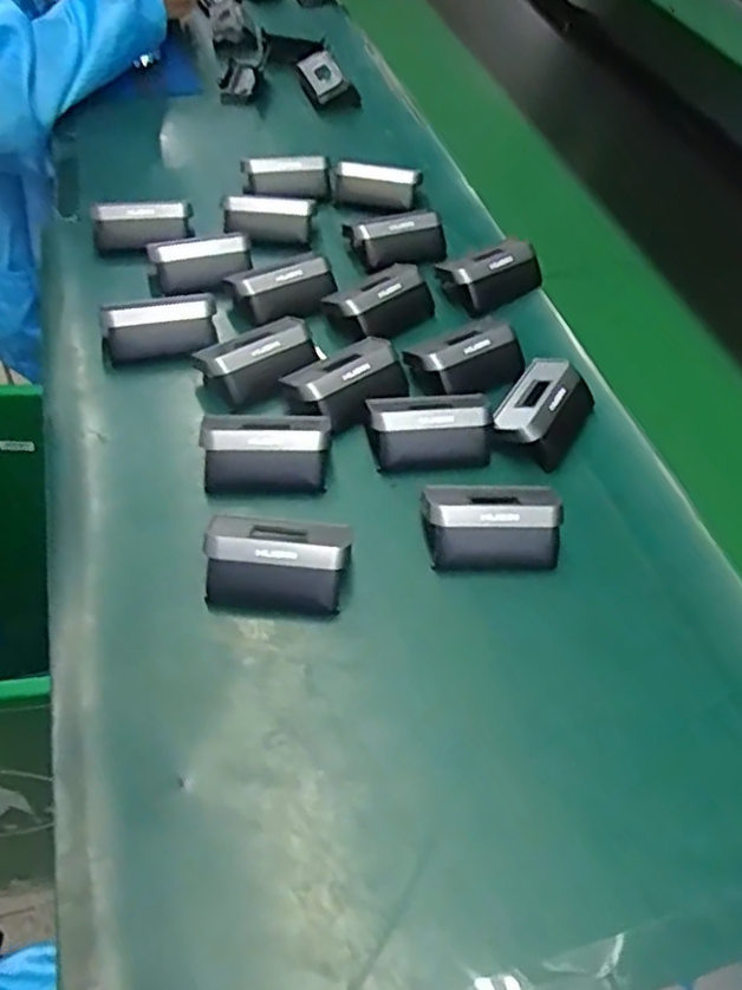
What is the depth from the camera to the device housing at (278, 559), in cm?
39.4
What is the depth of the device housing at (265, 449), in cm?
44.3
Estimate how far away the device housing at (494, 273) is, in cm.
57.2
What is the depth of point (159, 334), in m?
0.49
